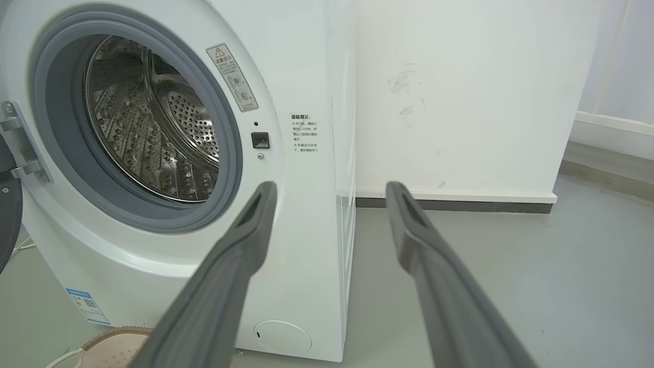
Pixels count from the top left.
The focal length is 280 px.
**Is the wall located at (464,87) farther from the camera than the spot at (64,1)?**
Yes

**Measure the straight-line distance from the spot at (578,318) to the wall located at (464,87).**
Roughly 26 in

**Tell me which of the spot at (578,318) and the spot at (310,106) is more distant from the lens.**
The spot at (578,318)

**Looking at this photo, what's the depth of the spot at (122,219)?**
Roughly 19 in

